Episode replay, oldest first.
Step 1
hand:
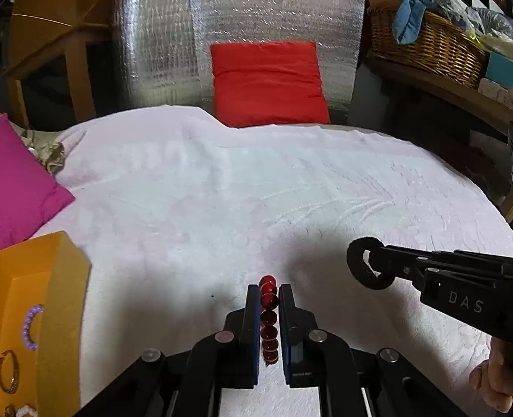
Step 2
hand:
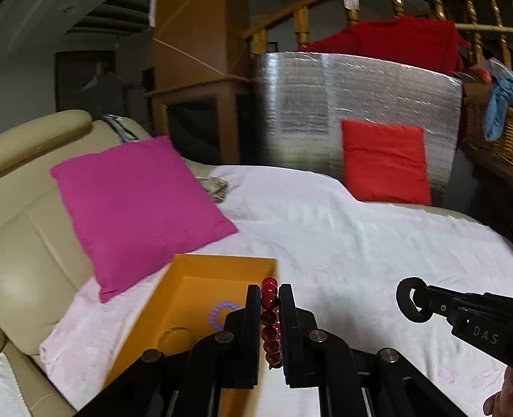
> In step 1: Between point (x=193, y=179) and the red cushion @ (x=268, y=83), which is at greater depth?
red cushion @ (x=268, y=83)
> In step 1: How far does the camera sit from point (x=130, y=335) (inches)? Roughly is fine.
7
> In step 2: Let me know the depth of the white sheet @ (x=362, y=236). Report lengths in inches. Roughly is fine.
22
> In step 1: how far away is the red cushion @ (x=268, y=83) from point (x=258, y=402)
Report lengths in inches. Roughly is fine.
33
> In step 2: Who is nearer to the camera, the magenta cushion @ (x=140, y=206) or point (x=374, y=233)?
magenta cushion @ (x=140, y=206)
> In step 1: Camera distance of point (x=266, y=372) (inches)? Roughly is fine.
6
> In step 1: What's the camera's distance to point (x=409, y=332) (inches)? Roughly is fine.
7
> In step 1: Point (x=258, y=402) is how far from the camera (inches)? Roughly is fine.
6
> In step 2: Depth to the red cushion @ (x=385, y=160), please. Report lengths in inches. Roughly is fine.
34
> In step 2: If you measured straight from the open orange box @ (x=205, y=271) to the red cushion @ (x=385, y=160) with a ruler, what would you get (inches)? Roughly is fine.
33
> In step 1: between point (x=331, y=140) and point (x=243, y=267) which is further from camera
point (x=331, y=140)
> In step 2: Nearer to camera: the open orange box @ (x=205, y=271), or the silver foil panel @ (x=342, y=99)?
open orange box
